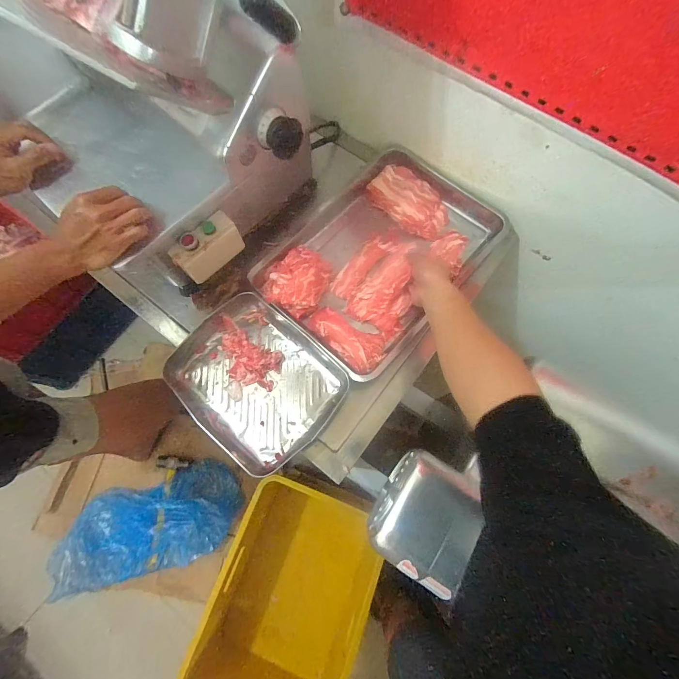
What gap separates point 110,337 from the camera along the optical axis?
1.465m

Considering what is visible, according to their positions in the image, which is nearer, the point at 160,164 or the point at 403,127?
the point at 160,164

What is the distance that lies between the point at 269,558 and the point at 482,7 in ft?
4.498

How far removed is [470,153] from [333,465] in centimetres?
68.5

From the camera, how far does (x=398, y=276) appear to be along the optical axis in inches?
26.08

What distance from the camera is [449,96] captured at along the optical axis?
622 mm

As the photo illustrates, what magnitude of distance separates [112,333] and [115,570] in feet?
3.033

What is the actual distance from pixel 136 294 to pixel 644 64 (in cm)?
92.2

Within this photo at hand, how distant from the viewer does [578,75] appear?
47.9cm

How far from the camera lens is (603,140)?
1.687 ft

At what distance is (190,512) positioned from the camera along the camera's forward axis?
1231 millimetres

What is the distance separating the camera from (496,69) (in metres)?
0.527

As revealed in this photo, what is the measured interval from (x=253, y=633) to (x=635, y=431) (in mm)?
1081

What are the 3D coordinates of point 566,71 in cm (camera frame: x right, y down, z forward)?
(33.1, -39.0, 48.2)

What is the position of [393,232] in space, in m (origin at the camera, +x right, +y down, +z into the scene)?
(0.123, -0.240, 0.744)

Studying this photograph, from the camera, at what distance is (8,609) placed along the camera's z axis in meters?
1.184

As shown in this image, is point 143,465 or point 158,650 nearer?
point 158,650

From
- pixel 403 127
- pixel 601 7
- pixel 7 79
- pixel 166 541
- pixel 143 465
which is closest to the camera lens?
pixel 601 7

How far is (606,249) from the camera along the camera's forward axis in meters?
0.695

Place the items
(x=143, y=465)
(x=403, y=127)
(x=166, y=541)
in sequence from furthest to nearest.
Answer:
(x=143, y=465), (x=166, y=541), (x=403, y=127)

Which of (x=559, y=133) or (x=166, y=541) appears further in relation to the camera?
(x=166, y=541)

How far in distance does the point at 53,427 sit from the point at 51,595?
1.013 metres

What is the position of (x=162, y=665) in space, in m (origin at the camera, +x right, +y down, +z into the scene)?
(-0.611, 1.126, 1.142)
